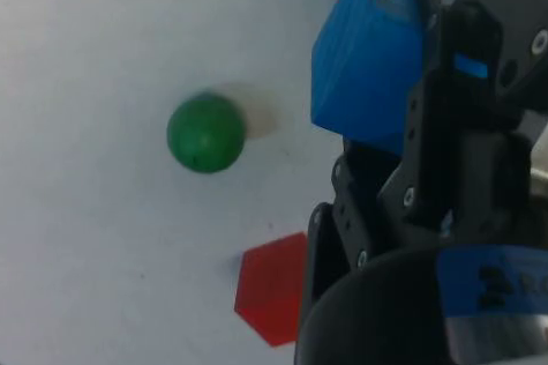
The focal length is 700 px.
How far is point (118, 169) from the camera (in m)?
0.443
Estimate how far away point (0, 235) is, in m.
0.490
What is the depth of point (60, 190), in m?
0.457
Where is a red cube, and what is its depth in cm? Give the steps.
Position in the image: (272, 268)
Edges: (263, 338), (275, 240)
Apparent span = sqrt((275 - 263)^2 + (338 - 240)^2) = 99 px
True span ≈ 6.5 cm
Distance = focal length * true span / apparent span = 700 * 6.5 / 99 = 46.0 cm
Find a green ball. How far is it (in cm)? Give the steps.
Position in the image: (207, 132)
Edges: (167, 133), (245, 133)
Apparent span = 245 - 167 = 78 px
True span ≈ 4.1 cm
Distance = focal length * true span / apparent span = 700 * 4.1 / 78 = 36.8 cm
